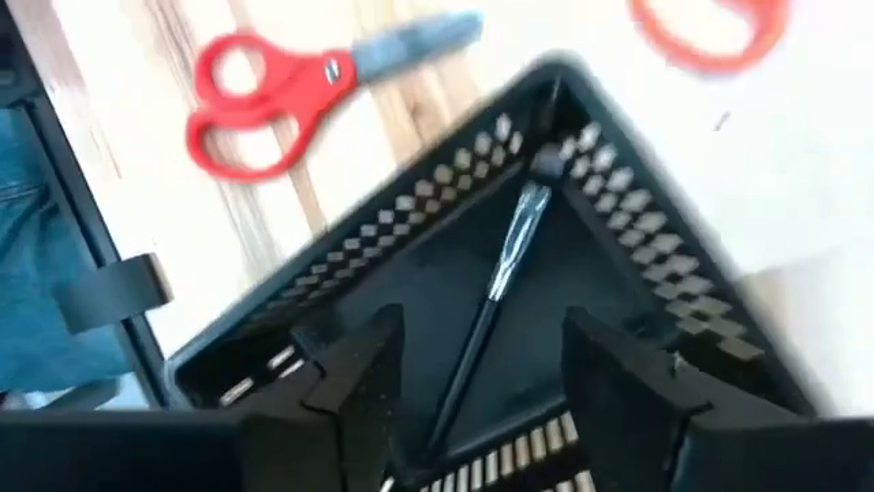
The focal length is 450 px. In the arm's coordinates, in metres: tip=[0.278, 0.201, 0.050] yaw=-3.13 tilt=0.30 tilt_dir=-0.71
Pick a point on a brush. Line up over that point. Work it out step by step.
Brush: at (499, 279)
Going straight down, the gripper lands at: (500, 273)
Gap right in the picture: about 0.000 m
Gap up in the picture: about -0.002 m
Picture right, in the arm's axes = (cos(yaw), sin(yaw)) = (cos(-3.13), sin(-3.13)) = (-1.000, -0.012)
Picture up, in the arm's axes = (-sin(yaw), cos(yaw)) = (0.012, -1.000)
Move = gap right * picture right + gap up * picture up = 0.000 * (-1.000, -0.012) + (-0.002) * (0.012, -1.000) = (0.000, 0.002) m
Goal = tip + move = (0.278, 0.201) + (0.000, 0.002) = (0.278, 0.203) m
Distance to move = sqrt(0.000^2 + 0.002^2) = 0.002 m
Already lined up (within 0.02 m)? 0.002 < 0.02, so yes
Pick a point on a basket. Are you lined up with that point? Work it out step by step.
Basket: at (642, 279)
Going straight down, the gripper lands at: (500, 273)
Gap right in the picture: about 0.049 m
Gap up in the picture: about 0.000 m
Picture right, in the arm's axes = (cos(yaw), sin(yaw)) = (cos(-3.13), sin(-3.13)) = (-1.000, -0.012)
Picture up, in the arm's axes = (-sin(yaw), cos(yaw)) = (0.012, -1.000)
Move = gap right * picture right + gap up * picture up = 0.049 * (-1.000, -0.012) + 0.000 * (0.012, -1.000) = (-0.049, -0.001) m
Goal = tip + move = (0.278, 0.201) + (-0.049, -0.001) = (0.229, 0.200) m
Distance to move = sqrt((-0.049)^2 + (-0.001)^2) = 0.049 m
Lined up (within 0.02 m)? 0.049 >= 0.02, so no
